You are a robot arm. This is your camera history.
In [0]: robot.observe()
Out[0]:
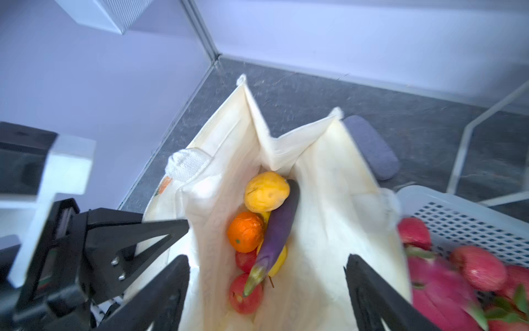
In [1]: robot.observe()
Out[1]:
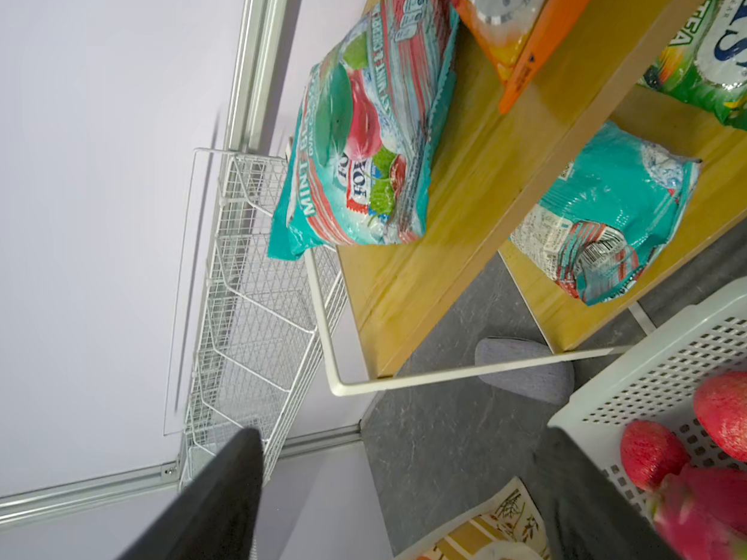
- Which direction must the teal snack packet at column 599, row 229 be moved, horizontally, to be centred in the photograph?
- left
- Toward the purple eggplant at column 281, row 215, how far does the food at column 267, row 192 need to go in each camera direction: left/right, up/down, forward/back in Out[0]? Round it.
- right 3 centimeters, down 4 centimeters, forward 2 centimeters
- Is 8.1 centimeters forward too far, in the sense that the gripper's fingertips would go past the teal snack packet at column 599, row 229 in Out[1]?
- no
